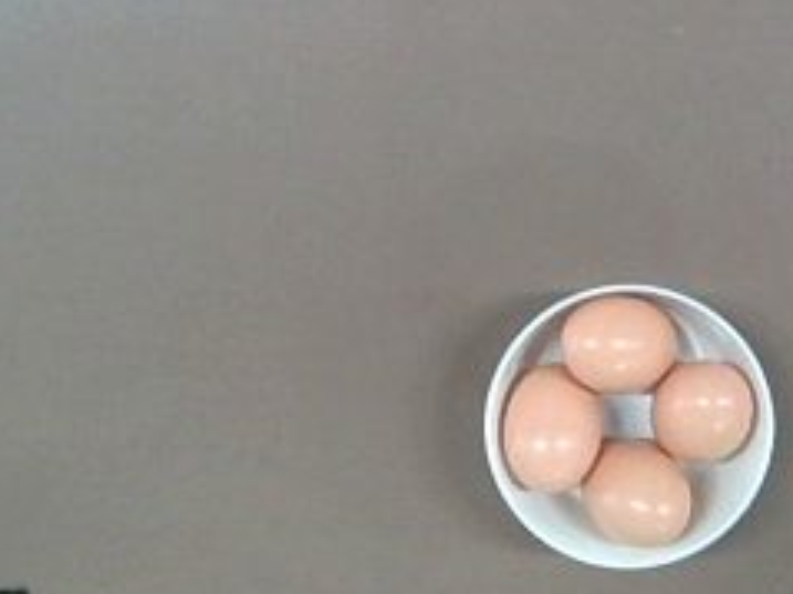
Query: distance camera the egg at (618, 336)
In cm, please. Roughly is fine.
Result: The camera is 52 centimetres from the egg at (618, 336).
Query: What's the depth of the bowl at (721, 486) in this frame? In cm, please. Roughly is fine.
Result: I'd say 53 centimetres.
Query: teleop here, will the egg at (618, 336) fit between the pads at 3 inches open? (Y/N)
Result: Y.
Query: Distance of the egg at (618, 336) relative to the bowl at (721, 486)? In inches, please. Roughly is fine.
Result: My estimate is 3 inches.
